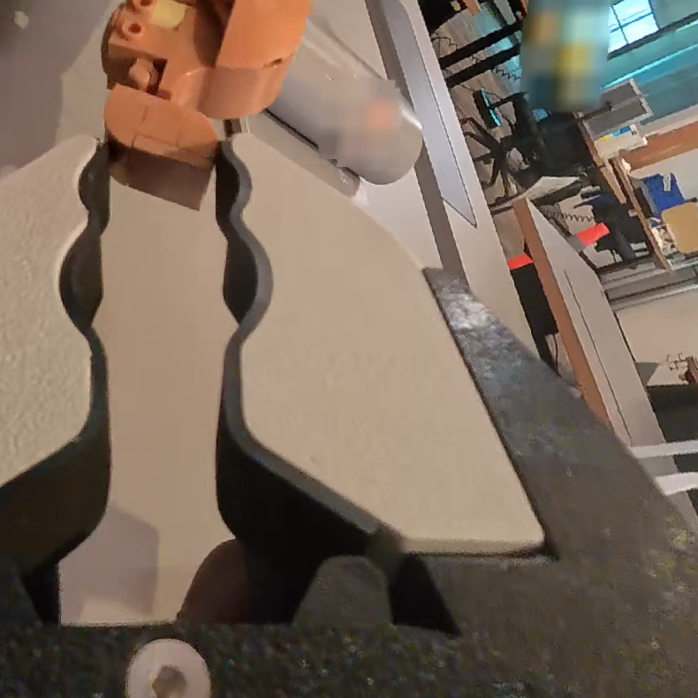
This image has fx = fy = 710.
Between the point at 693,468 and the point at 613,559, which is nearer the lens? point at 613,559
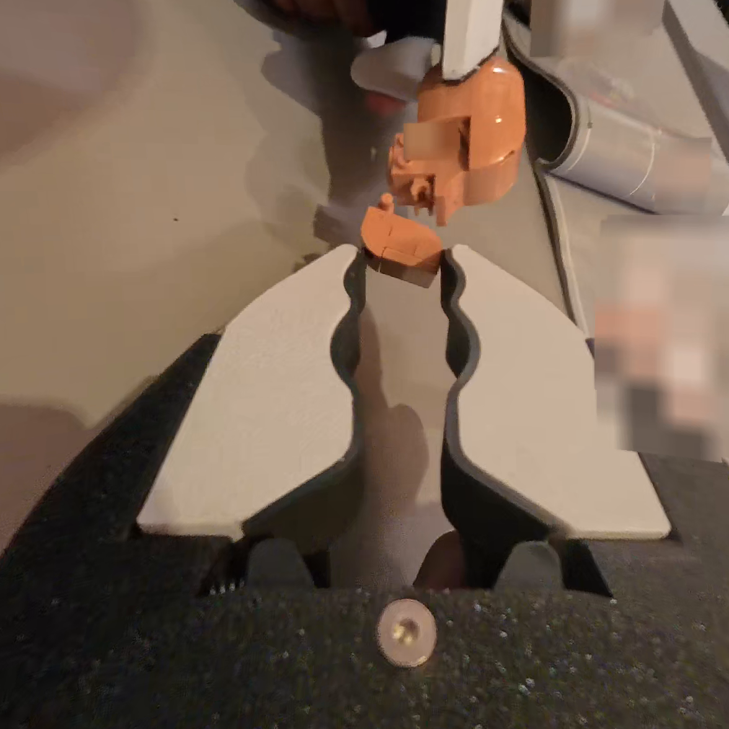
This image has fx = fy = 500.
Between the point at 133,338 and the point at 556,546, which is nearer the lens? point at 556,546
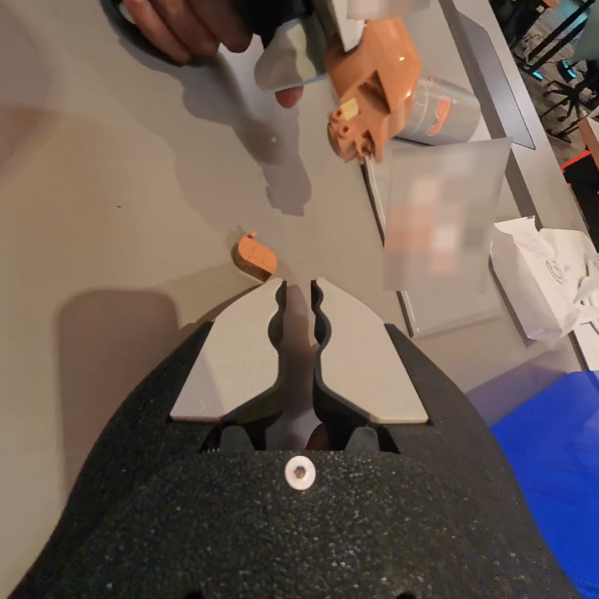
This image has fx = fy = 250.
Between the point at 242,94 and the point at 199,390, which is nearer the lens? point at 199,390
